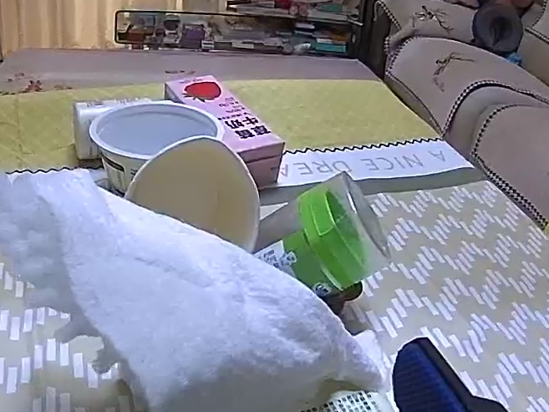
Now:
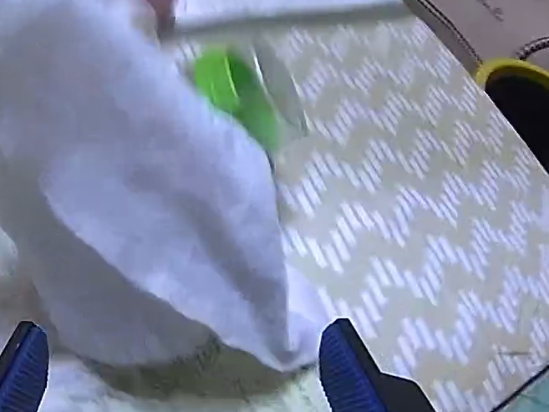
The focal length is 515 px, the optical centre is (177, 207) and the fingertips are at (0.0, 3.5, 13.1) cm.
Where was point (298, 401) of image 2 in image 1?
out of view
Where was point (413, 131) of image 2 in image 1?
[484, 272]
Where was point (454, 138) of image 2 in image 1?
[522, 275]
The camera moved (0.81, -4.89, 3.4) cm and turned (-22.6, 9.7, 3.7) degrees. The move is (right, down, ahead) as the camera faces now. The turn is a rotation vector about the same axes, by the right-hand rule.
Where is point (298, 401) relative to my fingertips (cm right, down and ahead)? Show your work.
Match in image 1: out of view, so can't triangulate
Estimated depth ≈ 17.0 cm
Right of the camera ≈ 4.3 cm
Down from the camera ≈ 6.9 cm
Offset = (right, down, depth) − fingertips = (4.3, 6.9, 17.0) − (0.0, 3.5, 13.1) = (4.3, 3.4, 3.9) cm
Would the fingertips close on that exact spot? no
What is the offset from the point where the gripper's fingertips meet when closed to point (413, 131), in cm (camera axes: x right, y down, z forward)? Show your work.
Match in image 1: (484, 272)
Lens distortion: too large to triangulate
Estimated depth ≈ 29.9 cm
Right of the camera ≈ 14.9 cm
Down from the camera ≈ -4.8 cm
Offset = (right, down, depth) − fingertips = (14.9, -4.8, 29.9) − (0.0, 3.5, 13.1) = (14.9, -8.3, 16.8) cm
Would the fingertips close on that exact spot? no
